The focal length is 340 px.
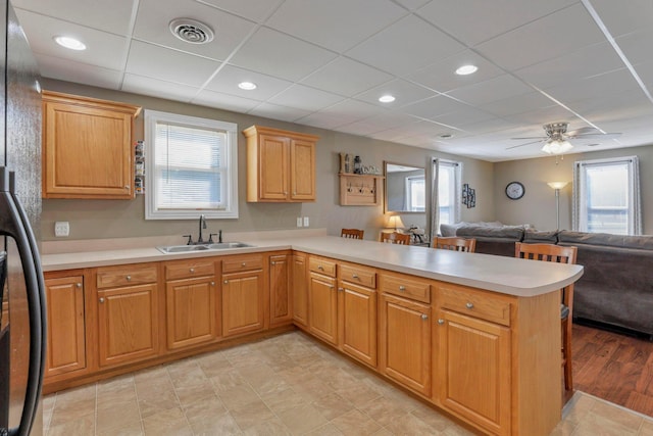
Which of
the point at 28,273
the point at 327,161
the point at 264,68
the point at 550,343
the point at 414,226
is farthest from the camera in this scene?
the point at 414,226

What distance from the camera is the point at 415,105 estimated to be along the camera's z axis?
12.1 feet

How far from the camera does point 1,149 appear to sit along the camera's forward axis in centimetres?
80

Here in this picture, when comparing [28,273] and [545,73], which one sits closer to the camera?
[28,273]

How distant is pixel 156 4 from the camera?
1872 mm

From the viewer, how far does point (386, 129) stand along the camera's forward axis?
473cm

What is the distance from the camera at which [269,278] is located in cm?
333

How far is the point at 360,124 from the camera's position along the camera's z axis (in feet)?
14.6

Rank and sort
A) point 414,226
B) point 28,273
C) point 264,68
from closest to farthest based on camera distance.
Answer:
1. point 28,273
2. point 264,68
3. point 414,226

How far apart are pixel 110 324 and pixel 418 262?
2.33 metres

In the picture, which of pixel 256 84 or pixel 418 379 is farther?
pixel 256 84

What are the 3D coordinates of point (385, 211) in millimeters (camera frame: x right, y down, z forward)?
(962, -100, 5523)

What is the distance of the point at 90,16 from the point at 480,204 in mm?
7537

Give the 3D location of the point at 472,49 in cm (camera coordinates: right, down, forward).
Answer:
(105, -120, 241)

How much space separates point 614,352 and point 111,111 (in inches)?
189

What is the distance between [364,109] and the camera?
3.82 m

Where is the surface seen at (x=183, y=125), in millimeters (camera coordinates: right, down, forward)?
(-1506, -975, 3537)

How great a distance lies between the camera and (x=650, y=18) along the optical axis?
2008 mm

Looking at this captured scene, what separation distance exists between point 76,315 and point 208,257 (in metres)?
1.00

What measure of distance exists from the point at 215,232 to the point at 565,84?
3714mm

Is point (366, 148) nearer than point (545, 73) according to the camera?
No

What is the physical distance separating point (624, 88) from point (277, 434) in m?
4.11

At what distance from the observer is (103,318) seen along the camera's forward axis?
2.52 meters
